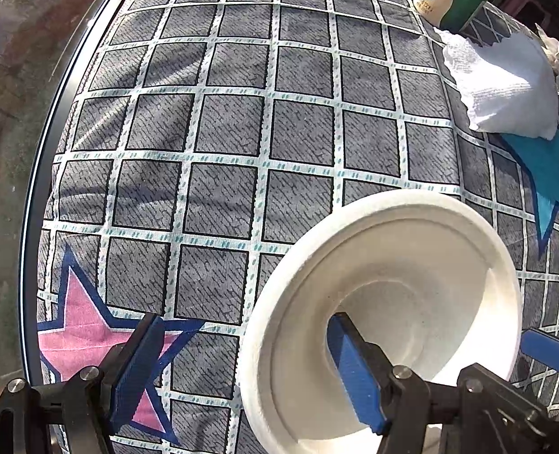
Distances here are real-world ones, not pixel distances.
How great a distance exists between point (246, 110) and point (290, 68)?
0.036 m

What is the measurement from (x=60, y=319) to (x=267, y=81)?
17.3 centimetres

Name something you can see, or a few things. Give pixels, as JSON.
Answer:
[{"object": "white bowl", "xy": [422, 299]}, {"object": "folded white towel", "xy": [508, 88]}]

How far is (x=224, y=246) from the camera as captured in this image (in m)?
0.123

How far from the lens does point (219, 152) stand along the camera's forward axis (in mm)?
128

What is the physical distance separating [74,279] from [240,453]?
130 mm

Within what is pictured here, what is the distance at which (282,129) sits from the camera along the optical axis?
0.131 metres

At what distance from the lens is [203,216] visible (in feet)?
0.406

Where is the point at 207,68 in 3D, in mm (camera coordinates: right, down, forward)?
(-37, -88, 132)

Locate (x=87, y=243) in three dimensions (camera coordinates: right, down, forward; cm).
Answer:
(-9.7, 0.7, 11.7)

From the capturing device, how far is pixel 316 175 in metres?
0.129

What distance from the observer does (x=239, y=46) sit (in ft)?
0.444

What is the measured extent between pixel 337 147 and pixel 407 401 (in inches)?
4.41

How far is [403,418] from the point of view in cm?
5.7

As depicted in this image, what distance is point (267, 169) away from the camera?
0.128m
